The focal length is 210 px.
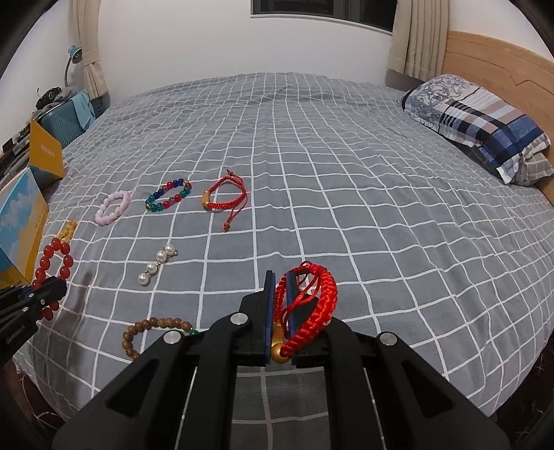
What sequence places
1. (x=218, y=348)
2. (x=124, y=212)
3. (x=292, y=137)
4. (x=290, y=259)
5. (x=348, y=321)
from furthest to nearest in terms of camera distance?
(x=292, y=137)
(x=124, y=212)
(x=290, y=259)
(x=348, y=321)
(x=218, y=348)

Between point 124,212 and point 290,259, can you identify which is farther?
point 124,212

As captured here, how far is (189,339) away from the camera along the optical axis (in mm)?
68

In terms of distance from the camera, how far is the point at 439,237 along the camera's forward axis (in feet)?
0.728

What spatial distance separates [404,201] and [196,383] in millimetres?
309

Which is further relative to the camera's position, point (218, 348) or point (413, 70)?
point (413, 70)

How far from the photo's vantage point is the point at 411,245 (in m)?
0.215

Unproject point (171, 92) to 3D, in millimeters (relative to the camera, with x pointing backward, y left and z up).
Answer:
(-837, 575, 688)

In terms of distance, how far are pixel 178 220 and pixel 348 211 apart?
208 millimetres

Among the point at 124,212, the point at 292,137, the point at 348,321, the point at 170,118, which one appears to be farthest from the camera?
the point at 170,118

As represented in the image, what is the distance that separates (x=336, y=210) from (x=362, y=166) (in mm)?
134

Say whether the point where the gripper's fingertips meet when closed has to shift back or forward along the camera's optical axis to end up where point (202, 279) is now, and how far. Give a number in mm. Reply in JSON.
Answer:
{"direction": "forward", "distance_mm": 52}

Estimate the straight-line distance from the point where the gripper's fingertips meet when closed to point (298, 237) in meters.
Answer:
0.098

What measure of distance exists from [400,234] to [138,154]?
533 millimetres

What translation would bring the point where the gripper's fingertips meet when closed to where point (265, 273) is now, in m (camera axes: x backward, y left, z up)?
(-0.060, 0.017, -0.007)

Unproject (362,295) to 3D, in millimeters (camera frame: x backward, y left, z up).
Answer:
(-173, -71, -62)

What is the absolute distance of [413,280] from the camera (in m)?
0.181

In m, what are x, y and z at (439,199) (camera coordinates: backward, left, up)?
(-0.271, -0.249, 0.041)

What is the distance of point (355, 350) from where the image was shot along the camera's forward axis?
0.199 feet

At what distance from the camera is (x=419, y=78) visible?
2.563 ft

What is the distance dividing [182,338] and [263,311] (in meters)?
0.035

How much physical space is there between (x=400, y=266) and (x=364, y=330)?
0.275ft

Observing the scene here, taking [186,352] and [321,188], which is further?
[321,188]

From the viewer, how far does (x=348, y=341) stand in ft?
0.215

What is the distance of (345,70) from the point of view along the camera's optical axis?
922 mm

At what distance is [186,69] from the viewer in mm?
850

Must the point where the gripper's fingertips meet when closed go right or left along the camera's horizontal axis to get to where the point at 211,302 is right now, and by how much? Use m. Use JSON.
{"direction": "left", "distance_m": 0.062}
